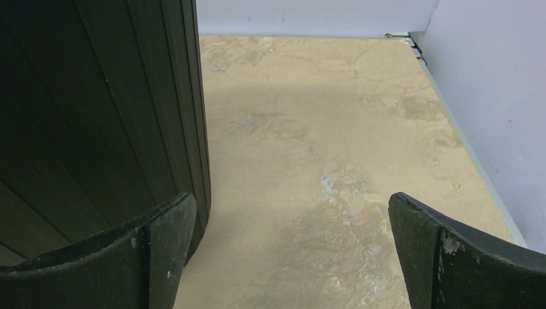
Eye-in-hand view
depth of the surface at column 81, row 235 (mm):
136
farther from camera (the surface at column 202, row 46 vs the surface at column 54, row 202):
surface at column 202, row 46
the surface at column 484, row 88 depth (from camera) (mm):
371
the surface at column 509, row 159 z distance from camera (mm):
329
